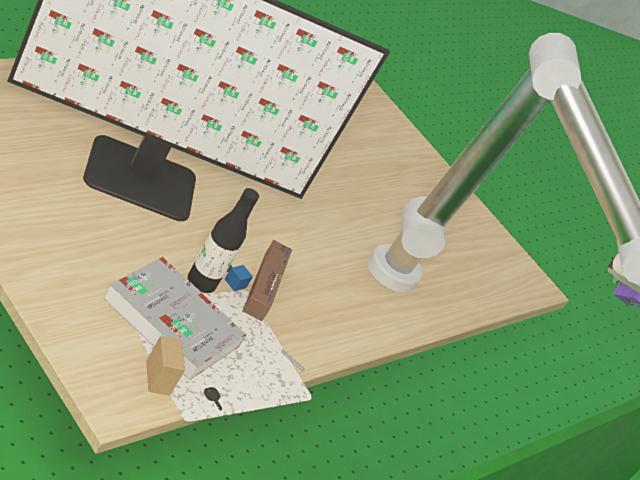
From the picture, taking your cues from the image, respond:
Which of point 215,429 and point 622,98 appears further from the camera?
point 622,98

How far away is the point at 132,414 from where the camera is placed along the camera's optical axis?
80.43 inches

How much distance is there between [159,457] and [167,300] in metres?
0.74

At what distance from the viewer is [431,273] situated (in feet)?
8.89

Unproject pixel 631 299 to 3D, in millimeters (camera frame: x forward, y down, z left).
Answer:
(2625, 125, -653)

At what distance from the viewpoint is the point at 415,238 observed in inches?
99.32

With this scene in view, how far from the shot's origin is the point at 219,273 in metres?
2.31

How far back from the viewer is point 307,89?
234.2cm

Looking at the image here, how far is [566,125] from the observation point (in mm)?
2305

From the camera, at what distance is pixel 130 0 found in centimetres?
223.3

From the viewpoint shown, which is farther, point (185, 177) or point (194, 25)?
point (185, 177)

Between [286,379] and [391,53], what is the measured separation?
2.70 m

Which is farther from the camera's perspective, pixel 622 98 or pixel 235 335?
pixel 622 98

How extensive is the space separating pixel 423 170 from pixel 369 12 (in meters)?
2.06

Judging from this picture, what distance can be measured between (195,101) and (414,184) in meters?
0.74

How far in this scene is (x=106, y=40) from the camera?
2286 millimetres

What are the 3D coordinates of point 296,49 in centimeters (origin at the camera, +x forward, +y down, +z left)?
(228.8, -34.8, 4.3)
